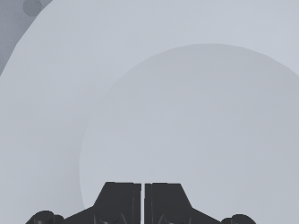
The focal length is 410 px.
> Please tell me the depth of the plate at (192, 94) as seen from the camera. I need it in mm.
230mm
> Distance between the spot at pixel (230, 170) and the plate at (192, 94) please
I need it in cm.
4.7cm
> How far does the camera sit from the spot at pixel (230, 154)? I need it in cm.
22.8cm
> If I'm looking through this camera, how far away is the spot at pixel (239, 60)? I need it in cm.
22.5cm
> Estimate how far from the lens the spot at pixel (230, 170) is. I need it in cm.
22.8cm
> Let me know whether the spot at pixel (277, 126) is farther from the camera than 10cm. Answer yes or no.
yes
